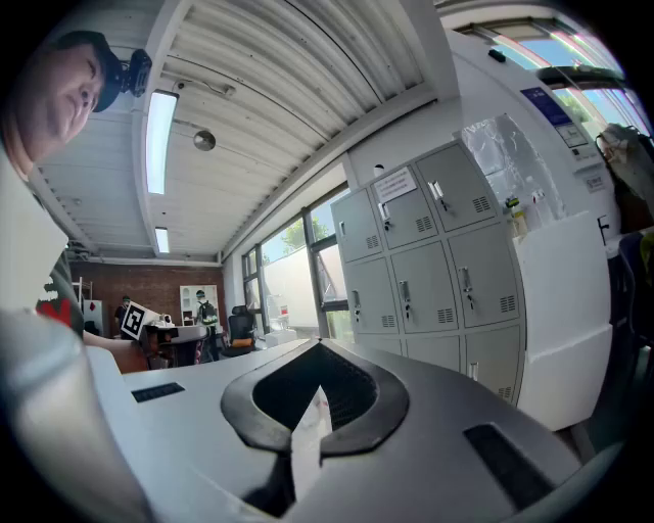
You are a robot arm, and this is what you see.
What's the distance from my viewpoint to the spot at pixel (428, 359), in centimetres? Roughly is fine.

61 cm

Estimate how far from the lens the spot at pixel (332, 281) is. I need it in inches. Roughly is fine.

78 in

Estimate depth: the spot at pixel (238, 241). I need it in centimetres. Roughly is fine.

328 cm

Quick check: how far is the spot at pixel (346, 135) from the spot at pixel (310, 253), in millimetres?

1529 mm

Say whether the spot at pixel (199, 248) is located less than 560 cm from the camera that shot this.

yes

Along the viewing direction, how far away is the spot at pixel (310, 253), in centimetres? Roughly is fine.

214 cm

